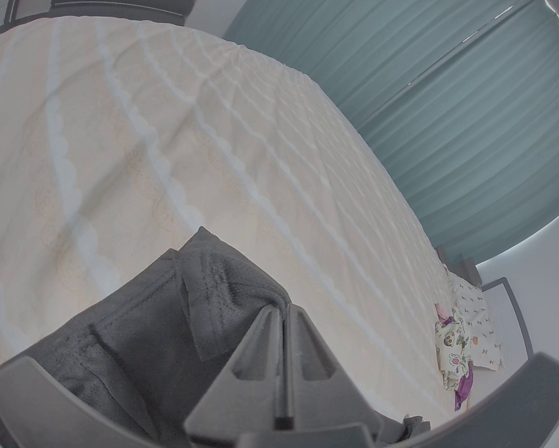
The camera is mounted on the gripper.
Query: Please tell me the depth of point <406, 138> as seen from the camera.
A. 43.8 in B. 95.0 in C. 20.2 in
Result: A.
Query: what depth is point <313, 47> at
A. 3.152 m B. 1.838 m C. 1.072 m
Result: C.
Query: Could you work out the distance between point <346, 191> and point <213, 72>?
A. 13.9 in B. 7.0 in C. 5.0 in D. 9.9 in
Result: A.
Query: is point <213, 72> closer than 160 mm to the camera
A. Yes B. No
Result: B.
